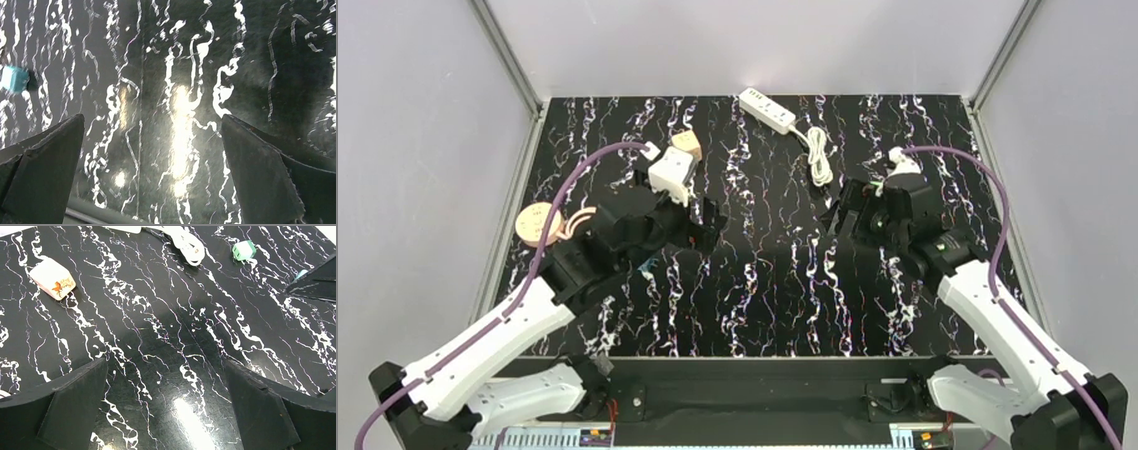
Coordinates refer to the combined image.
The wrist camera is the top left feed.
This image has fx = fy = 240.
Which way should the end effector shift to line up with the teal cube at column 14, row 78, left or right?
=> left
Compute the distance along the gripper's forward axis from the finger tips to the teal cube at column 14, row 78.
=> 22.5 cm
